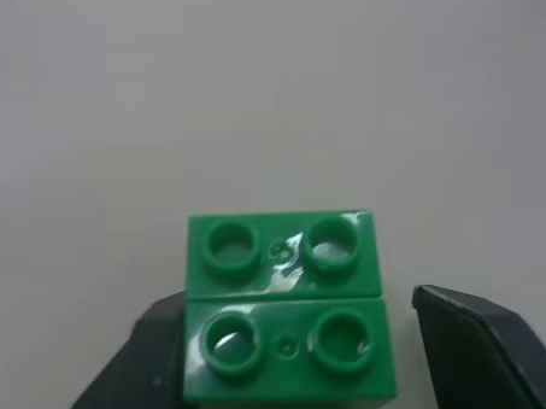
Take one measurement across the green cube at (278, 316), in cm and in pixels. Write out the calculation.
Physical span ~ 3.2 cm
Endpoints: (186, 316), (387, 316)
Apparent span = 387 - 186 = 201 px
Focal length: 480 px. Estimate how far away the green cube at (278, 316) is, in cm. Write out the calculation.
Distance = focal length * physical span / apparent span = 480 * 3.2 / 201 = 7.6 cm
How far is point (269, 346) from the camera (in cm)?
7.5
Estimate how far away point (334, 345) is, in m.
0.07
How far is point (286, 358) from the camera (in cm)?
7.4
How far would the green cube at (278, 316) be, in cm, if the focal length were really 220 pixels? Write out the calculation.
Distance = focal length * physical span / apparent span = 220 * 3.2 / 201 = 3.5 cm
